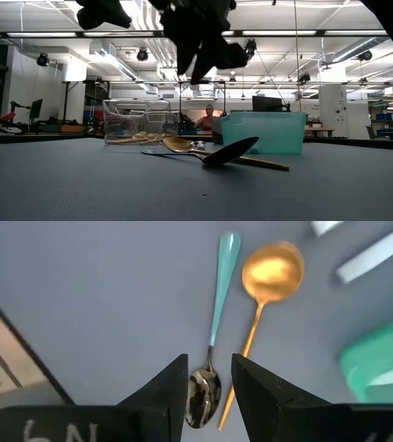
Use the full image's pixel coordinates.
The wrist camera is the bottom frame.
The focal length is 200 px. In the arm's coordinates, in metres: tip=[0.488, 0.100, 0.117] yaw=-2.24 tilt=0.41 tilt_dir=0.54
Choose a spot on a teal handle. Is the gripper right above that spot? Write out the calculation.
Teal handle: pixel (217, 314)
Spot straight below the gripper: (244, 327)
Error right in the picture ≈ -0.027 m
Error up in the picture ≈ 0.012 m
Picture right, in the arm's axes = (cos(yaw), sin(yaw)) = (cos(-2.24), sin(-2.24)) = (-0.620, -0.784)
Picture up, in the arm's axes = (-sin(yaw), cos(yaw)) = (0.784, -0.620)
Move = error right × picture right + error up × picture up = -0.027 × (-0.620, -0.784) + 0.012 × (0.784, -0.620) = (0.026, 0.014) m
New position = tip + move = (0.488, 0.100) + (0.026, 0.014) = (0.514, 0.114) m
Distance to move = √(0.026² + 0.014²) = 0.030 m
Lined up (within 0.02 m)? 0.030 ≥ 0.02, so no
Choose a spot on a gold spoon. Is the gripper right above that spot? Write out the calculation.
Gold spoon: pixel (268, 288)
Spot straight below the gripper: (244, 327)
Error right in the picture ≈ 0.021 m
Error up in the picture ≈ 0.040 m
Picture right, in the arm's axes = (cos(yaw), sin(yaw)) = (cos(-2.24), sin(-2.24)) = (-0.620, -0.784)
Picture up, in the arm's axes = (-sin(yaw), cos(yaw)) = (0.784, -0.620)
Move = error right × picture right + error up × picture up = 0.021 × (-0.620, -0.784) + 0.040 × (0.784, -0.620) = (0.018, -0.041) m
New position = tip + move = (0.488, 0.100) + (0.018, -0.041) = (0.506, 0.059) m
Distance to move = √(0.018² + (-0.041)²) = 0.045 m
Lined up (within 0.02 m)? 0.045 ≥ 0.02, so no
